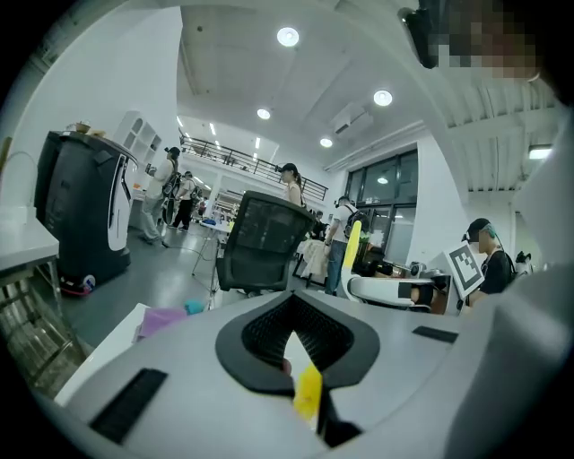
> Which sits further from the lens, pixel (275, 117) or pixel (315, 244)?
Pixel (275, 117).
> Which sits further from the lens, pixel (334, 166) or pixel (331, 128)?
Pixel (334, 166).
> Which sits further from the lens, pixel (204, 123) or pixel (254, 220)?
Pixel (204, 123).
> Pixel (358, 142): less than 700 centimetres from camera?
Yes.
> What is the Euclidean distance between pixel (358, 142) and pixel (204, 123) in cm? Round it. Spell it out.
Six hundred fifty-two centimetres.
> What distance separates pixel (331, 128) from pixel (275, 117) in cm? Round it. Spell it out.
Two hundred thirty centimetres.
